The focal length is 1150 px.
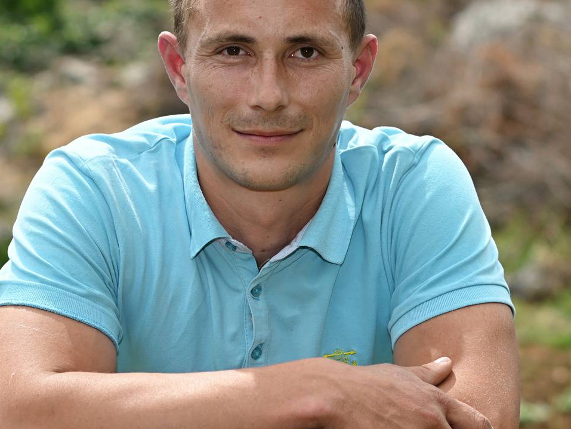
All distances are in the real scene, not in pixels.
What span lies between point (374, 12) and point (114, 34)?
3.39 metres

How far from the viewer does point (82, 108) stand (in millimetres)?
11045

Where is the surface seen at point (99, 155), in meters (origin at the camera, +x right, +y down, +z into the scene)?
(-0.34, -0.11, 2.11)

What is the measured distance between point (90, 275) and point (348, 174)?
22.5 inches

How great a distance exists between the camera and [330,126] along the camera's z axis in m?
2.06

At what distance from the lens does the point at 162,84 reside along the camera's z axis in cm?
1027

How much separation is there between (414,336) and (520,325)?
16.4ft

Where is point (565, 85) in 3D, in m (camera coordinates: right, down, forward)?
(1.99, -0.91, 8.38)

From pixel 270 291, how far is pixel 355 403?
426 mm

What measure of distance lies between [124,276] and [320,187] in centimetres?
42

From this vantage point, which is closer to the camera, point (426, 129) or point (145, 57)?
point (426, 129)

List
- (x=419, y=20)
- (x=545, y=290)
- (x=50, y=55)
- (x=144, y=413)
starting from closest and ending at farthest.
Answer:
1. (x=144, y=413)
2. (x=545, y=290)
3. (x=419, y=20)
4. (x=50, y=55)

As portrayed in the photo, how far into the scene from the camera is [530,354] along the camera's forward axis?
6478 mm

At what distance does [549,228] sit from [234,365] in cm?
599

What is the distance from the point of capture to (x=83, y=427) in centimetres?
175

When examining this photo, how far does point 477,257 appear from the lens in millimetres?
2068

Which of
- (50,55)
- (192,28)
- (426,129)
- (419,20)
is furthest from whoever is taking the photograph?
(50,55)

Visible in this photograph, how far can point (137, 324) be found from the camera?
210cm

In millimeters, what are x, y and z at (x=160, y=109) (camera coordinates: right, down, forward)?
(-1113, -936, 10168)

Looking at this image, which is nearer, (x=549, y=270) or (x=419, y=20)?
(x=549, y=270)

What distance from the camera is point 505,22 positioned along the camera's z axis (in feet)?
33.6

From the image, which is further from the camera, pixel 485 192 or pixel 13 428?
pixel 485 192

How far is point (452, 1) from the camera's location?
12.1 meters
